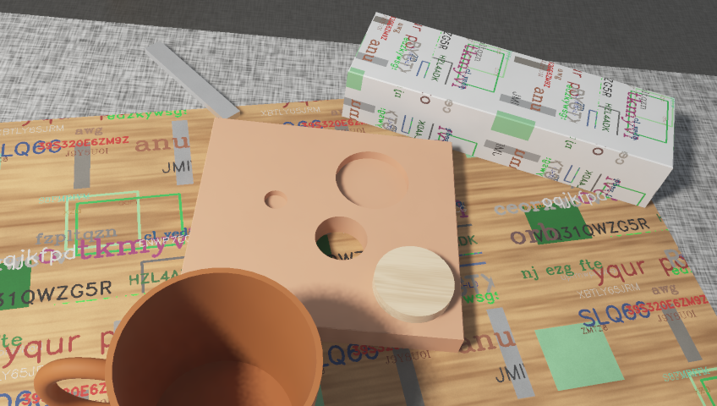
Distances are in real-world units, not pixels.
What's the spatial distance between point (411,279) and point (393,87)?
15.1cm

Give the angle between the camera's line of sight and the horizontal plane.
52 deg

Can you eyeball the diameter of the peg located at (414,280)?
5.0cm

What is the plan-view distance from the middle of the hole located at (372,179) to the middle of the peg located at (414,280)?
8.8cm

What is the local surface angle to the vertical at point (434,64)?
90 deg

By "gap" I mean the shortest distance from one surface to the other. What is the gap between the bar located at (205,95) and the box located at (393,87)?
7.8cm

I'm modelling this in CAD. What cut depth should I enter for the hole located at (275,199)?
0.5cm

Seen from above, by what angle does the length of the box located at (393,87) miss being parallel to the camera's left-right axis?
17 deg

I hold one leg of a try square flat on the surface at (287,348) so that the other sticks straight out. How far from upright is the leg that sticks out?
86 deg

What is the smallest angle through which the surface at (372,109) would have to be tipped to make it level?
90 deg

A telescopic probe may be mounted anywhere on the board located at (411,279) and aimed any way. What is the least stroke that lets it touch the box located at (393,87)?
0.9cm

